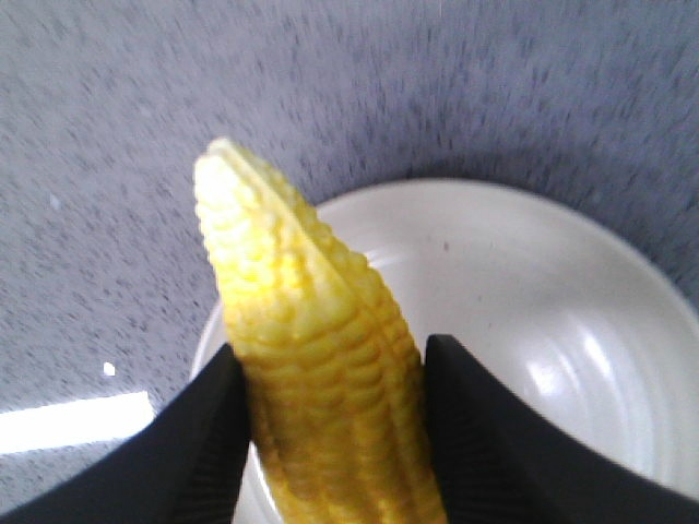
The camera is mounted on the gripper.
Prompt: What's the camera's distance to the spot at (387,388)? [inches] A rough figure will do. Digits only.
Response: 4

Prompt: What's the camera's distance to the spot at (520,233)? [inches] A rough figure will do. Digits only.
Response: 8

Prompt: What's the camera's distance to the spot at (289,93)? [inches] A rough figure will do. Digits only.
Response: 10

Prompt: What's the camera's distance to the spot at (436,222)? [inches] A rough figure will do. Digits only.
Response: 8

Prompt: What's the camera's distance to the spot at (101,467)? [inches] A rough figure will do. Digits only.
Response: 3

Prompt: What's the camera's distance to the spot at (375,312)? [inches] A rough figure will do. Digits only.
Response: 4

